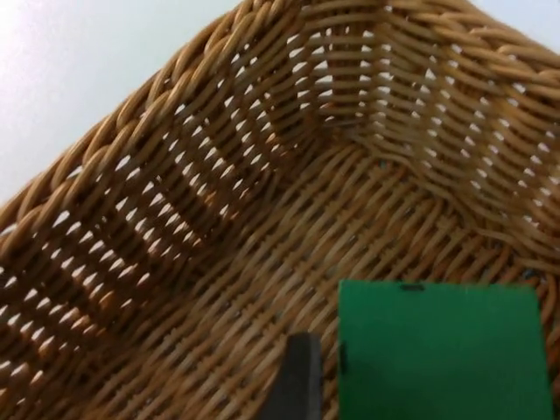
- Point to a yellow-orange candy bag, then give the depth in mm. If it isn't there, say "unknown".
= unknown
- Range to the spot at [190, 373], in mm? Roughly is fine. Leave out the unit.
= 186
- Estimate how far from the lens the spot at [487, 397] is. Answer in mm. Roughly is fine. Leave out the unit.
= 125
- Work out how far the green cube @ [437, 349] is from the camera's viewpoint. Answer in mm. Roughly is fine. Leave out the unit. If it isn't there, say "unknown".
= 130
